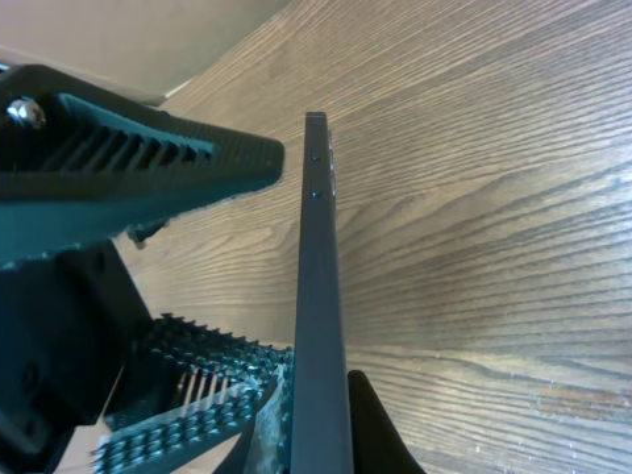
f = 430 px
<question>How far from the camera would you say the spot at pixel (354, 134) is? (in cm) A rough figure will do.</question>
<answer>That's 39 centimetres.</answer>
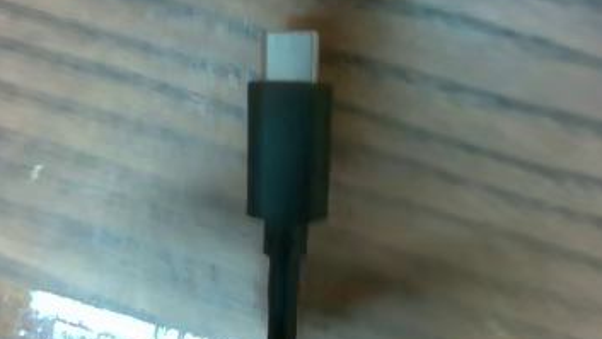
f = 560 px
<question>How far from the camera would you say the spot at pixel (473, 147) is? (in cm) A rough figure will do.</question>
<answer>That's 10 centimetres.</answer>
